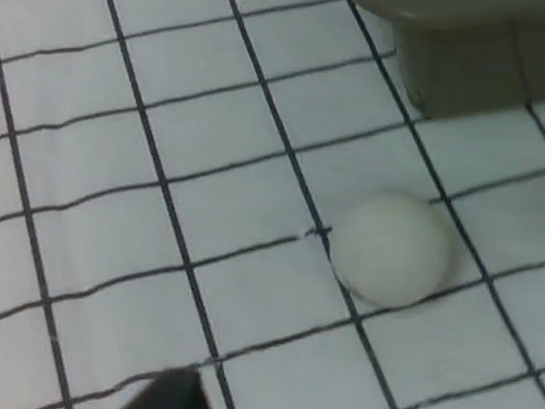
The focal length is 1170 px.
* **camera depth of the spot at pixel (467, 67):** 411 mm
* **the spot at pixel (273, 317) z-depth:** 411 mm
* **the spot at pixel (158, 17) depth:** 515 mm
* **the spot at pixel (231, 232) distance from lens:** 436 mm
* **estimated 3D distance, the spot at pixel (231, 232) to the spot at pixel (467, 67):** 106 mm
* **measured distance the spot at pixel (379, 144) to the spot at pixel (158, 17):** 119 mm
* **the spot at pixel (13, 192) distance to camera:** 450 mm
